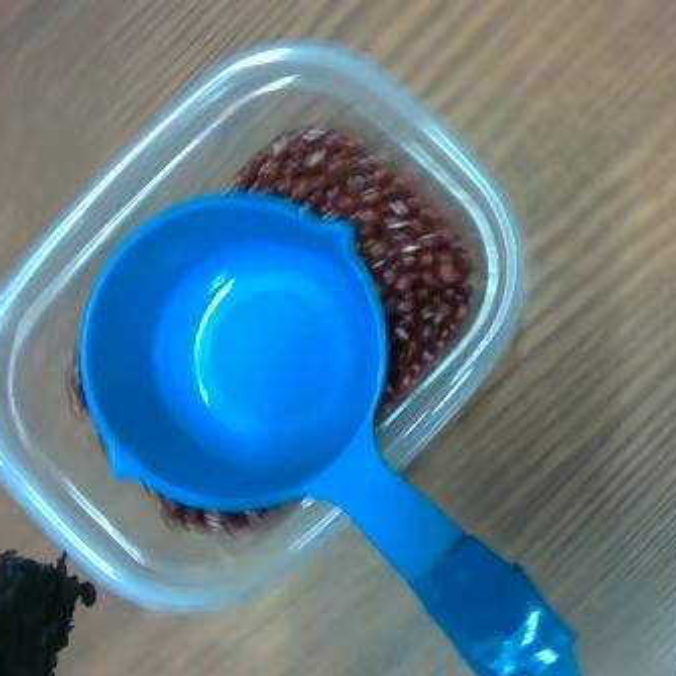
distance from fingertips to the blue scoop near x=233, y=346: 15cm
